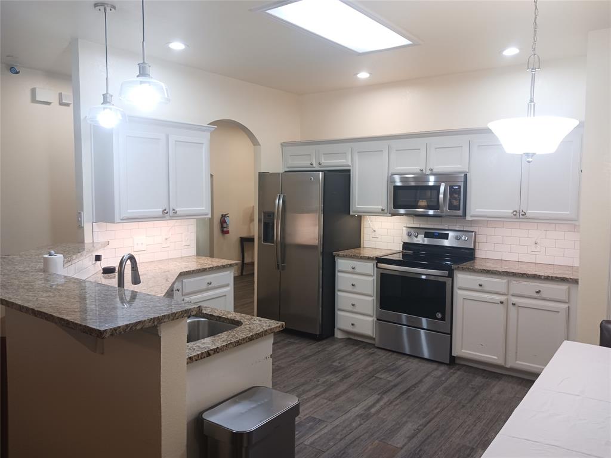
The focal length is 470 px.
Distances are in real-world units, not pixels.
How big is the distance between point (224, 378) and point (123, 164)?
2388 millimetres

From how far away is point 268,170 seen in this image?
216 inches

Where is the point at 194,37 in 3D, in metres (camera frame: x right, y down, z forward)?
(-0.86, -1.48, 3.64)

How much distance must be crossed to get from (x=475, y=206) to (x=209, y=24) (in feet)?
8.99

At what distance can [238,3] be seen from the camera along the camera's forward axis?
9.68ft

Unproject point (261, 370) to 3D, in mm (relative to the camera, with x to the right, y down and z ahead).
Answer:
(-195, 631, 2094)

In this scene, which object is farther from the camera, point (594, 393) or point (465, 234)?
point (465, 234)

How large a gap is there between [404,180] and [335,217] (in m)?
0.81

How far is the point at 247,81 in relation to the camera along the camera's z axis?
511cm

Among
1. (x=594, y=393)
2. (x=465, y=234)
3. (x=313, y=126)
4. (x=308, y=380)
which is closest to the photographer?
(x=594, y=393)

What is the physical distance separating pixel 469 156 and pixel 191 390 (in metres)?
3.44

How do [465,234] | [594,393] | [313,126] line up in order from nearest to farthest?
[594,393] → [465,234] → [313,126]

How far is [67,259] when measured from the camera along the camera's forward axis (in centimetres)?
289

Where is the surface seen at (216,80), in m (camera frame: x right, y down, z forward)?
(-0.91, -1.51, 4.80)

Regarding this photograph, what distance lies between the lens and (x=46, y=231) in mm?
4984

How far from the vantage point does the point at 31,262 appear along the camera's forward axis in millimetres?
2717

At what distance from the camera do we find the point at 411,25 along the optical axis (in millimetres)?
3305

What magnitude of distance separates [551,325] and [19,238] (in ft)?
16.4

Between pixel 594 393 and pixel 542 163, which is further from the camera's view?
pixel 542 163

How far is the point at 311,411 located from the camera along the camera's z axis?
3.34 meters

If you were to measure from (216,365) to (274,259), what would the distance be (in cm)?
328

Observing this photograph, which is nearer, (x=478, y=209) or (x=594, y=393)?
(x=594, y=393)

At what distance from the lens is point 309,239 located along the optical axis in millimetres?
4859
